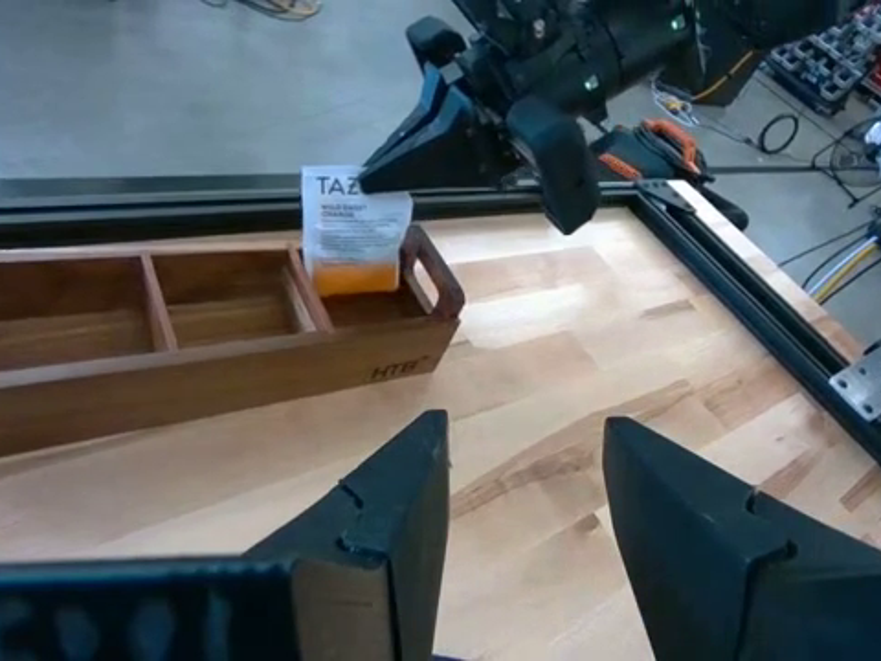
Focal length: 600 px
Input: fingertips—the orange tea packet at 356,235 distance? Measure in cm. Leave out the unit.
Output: 27.0
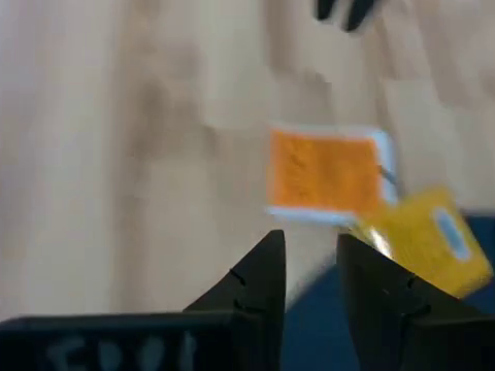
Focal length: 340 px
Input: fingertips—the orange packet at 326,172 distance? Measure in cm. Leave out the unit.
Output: 10.9
